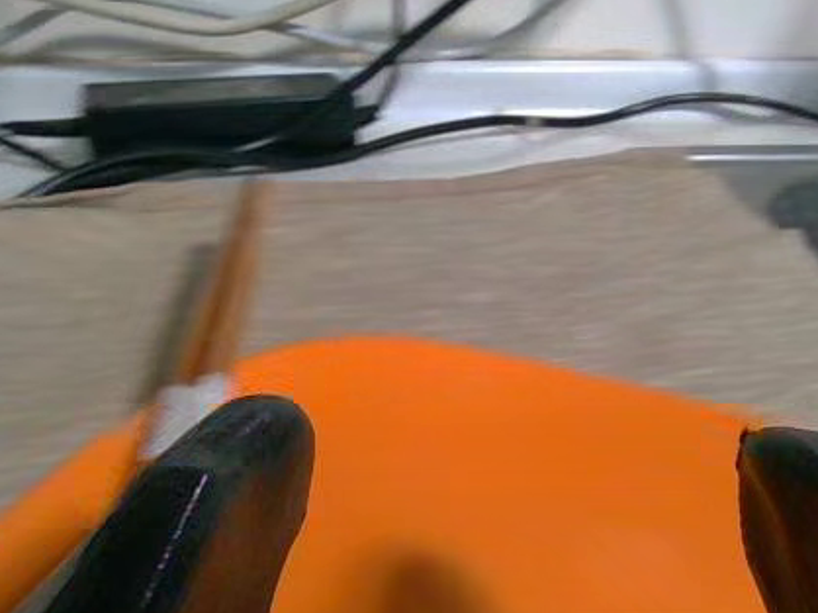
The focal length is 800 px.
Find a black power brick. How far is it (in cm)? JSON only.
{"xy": [134, 112], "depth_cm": 37.7}
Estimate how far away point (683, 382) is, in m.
0.24
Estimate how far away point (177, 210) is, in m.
0.33
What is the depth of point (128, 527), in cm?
6.9
